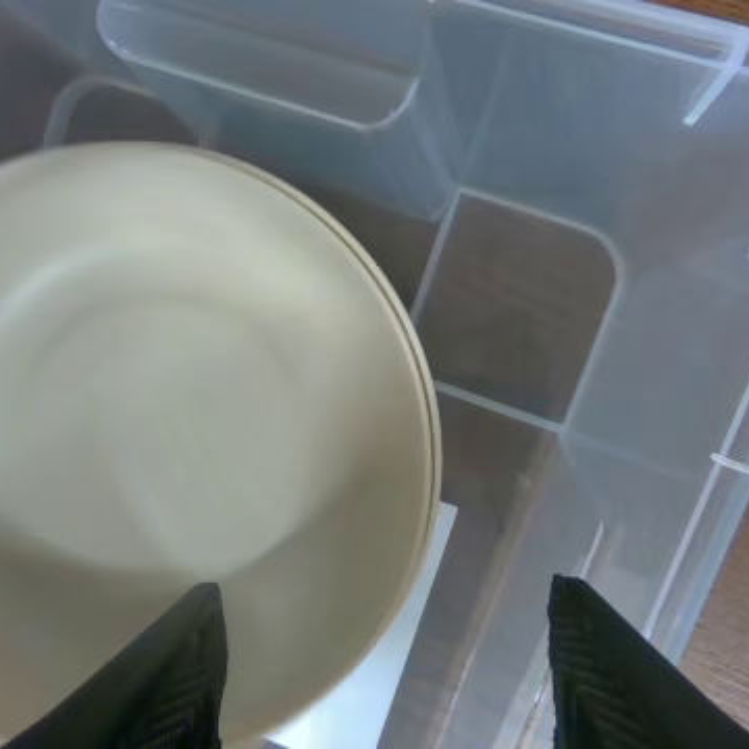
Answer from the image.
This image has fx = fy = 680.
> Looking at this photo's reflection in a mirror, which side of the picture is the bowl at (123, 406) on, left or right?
right
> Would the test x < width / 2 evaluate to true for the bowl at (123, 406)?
yes
